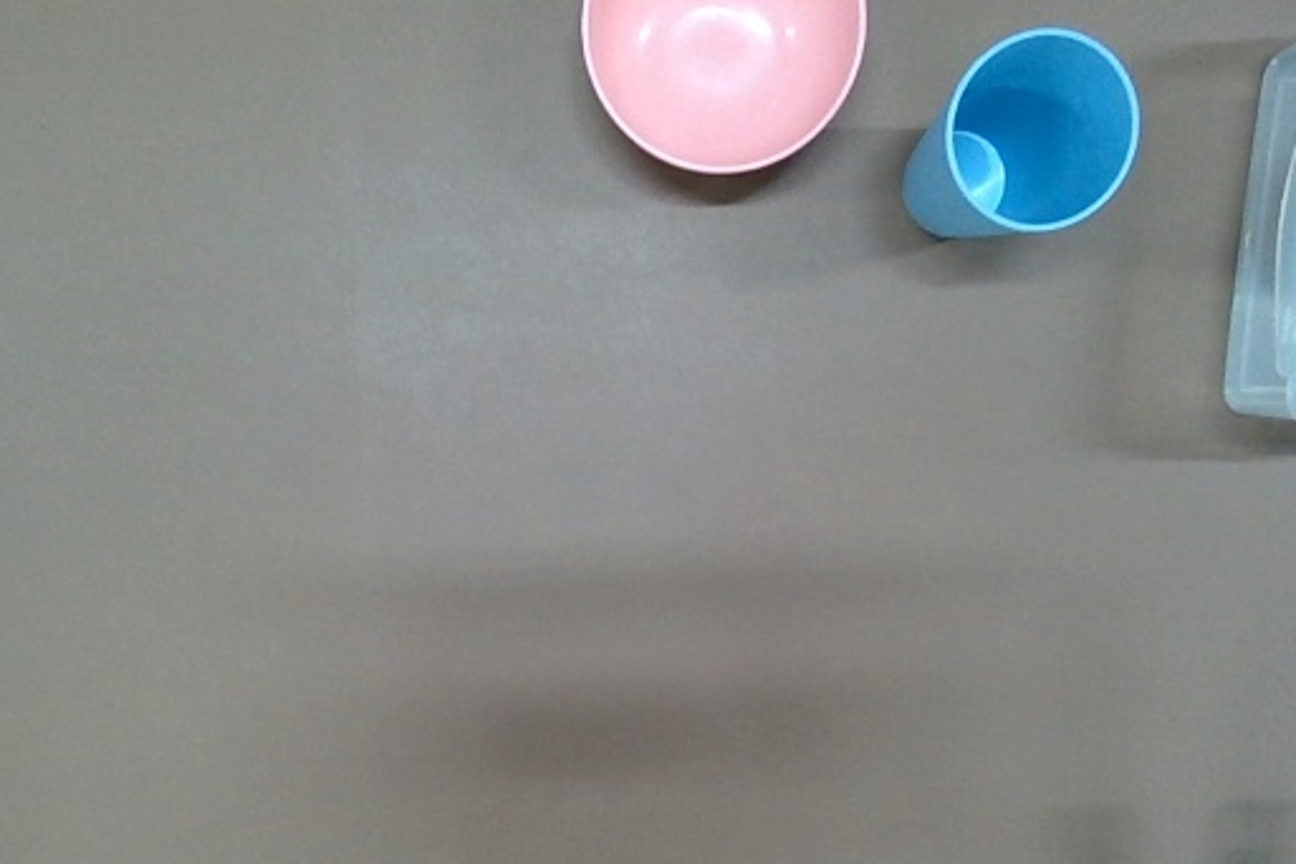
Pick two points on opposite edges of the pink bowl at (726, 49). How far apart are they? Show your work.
Actual span: about 13.3 cm
Opposite edges: (584, 60), (862, 60)
Span in pixels = 862 - 584 = 278 px
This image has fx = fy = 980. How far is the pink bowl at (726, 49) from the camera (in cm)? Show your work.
Depth = focal length * actual span / span in pixels = 980 * 13.3 / 278 = 46.9 cm
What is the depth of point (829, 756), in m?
0.57
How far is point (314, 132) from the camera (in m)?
0.52
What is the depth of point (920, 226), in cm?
52.4
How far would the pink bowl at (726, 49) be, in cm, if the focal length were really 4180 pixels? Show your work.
Depth = focal length * actual span / span in pixels = 4180 * 13.3 / 278 = 200.0 cm
